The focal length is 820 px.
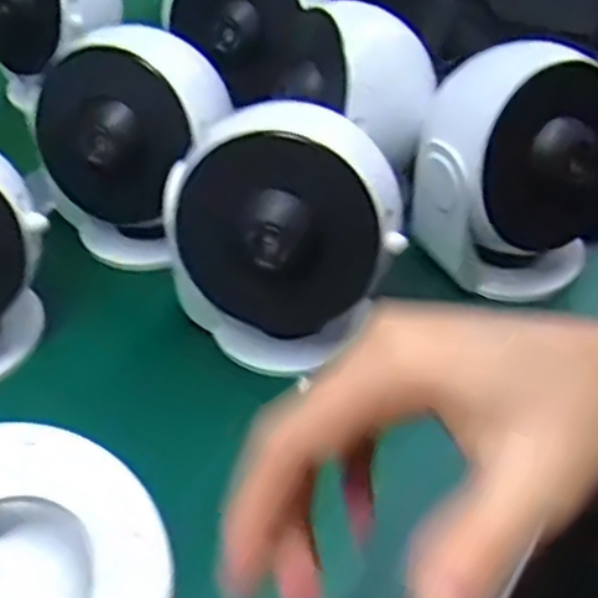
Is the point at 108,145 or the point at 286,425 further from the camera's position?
the point at 108,145

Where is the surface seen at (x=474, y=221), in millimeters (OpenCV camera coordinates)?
(89, -40, 412)

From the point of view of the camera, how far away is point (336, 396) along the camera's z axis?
0.200 m

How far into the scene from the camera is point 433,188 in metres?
0.413

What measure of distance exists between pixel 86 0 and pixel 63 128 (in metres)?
0.164

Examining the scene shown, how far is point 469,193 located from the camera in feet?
1.301

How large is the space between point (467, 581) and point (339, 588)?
0.085 meters

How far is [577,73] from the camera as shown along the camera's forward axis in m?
0.399

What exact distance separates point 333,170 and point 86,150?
0.153m

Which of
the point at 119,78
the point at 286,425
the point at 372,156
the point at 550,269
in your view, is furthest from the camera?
the point at 550,269

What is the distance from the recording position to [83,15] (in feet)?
1.811

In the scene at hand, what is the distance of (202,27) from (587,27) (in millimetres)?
473

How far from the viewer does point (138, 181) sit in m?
0.437

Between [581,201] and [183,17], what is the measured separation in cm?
27.8

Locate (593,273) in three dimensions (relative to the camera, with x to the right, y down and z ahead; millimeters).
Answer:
(167, -15, 460)

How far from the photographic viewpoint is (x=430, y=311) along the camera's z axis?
0.228 metres

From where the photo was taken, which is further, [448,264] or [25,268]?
[448,264]

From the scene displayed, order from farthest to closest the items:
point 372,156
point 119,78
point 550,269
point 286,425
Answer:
1. point 550,269
2. point 119,78
3. point 372,156
4. point 286,425

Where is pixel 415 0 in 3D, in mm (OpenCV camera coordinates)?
(85, -217, 586)

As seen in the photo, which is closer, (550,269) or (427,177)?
(427,177)

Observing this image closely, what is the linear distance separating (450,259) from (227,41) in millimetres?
204

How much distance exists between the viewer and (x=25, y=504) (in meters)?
0.230

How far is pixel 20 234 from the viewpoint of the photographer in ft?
1.276
